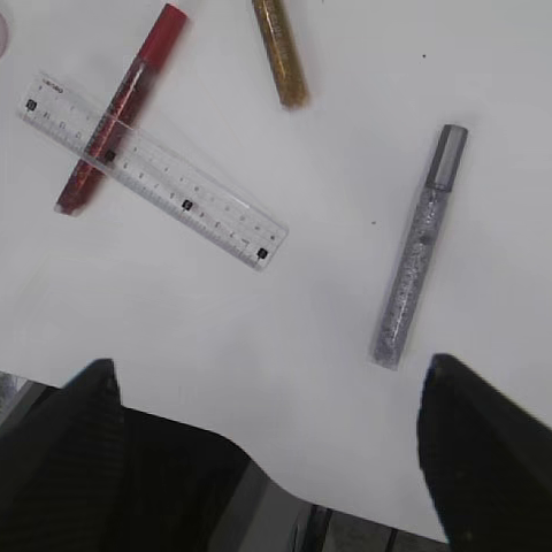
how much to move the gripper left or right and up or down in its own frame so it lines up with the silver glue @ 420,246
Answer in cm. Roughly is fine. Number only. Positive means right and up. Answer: [8, -4]
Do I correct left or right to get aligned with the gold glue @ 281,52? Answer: right
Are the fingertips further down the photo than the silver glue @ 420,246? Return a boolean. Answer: True
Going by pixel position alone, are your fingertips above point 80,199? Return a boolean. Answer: False
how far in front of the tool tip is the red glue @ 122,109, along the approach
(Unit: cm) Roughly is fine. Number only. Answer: 22
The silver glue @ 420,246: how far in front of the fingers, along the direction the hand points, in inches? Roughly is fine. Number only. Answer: 6
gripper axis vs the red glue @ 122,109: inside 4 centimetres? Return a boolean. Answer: False
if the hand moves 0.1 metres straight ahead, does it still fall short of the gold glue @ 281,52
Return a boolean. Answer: True
